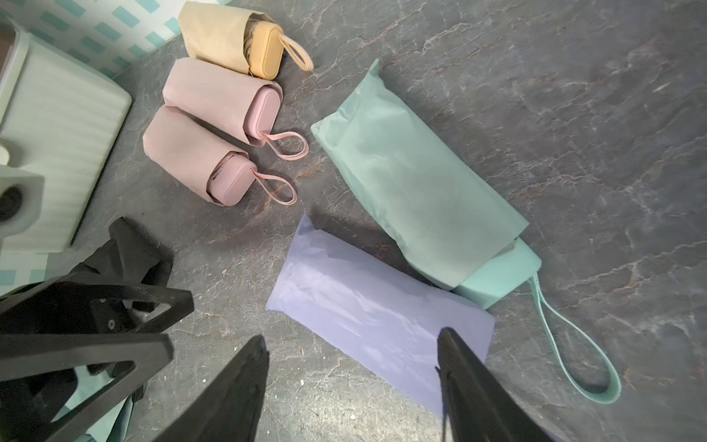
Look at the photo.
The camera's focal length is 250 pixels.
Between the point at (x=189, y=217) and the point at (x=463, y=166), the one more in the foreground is the point at (x=463, y=166).
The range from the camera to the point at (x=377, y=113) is 19.6 centimeters.
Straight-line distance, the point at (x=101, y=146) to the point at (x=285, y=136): 41.1 centimeters.
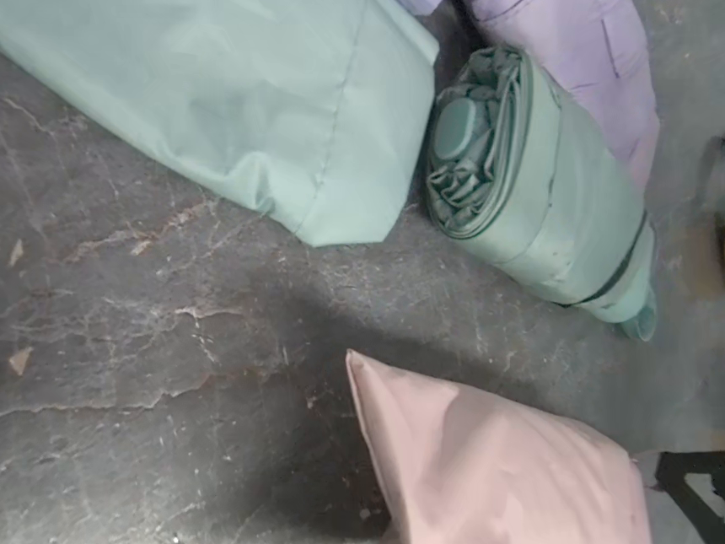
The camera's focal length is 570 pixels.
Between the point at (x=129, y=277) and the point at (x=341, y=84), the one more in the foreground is the point at (x=129, y=277).
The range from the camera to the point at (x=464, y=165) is 22.1 centimeters.
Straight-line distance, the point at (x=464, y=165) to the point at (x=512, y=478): 10.1 centimeters.
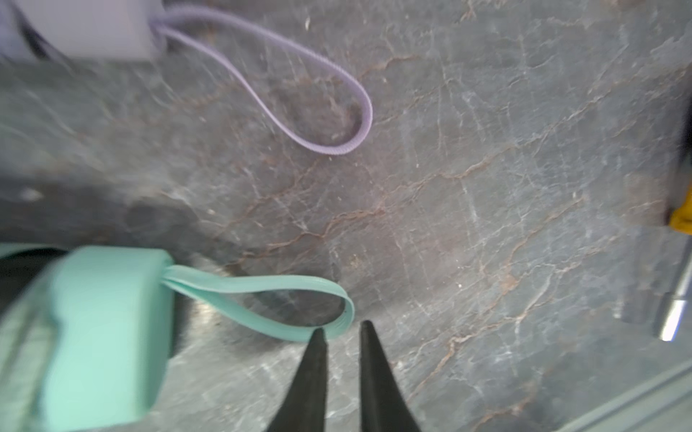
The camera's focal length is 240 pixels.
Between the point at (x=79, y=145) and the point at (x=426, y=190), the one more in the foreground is the point at (x=79, y=145).
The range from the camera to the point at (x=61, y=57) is 7.7 centimeters.
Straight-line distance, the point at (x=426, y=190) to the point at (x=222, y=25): 10.5 centimeters.
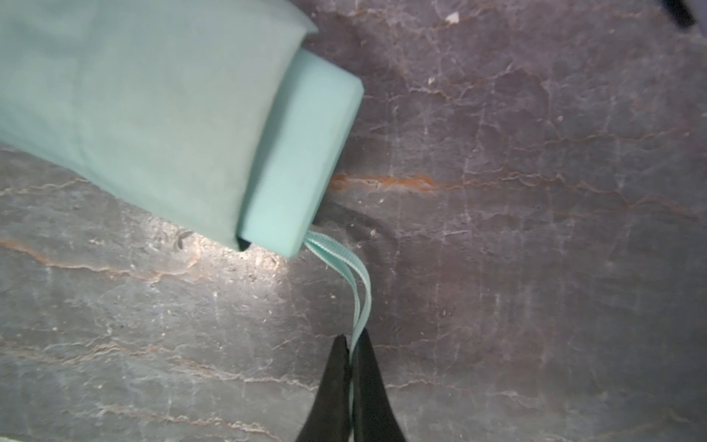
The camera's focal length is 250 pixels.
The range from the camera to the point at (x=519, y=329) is 10.9 centimeters.
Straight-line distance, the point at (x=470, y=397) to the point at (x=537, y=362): 3.3 centimeters.
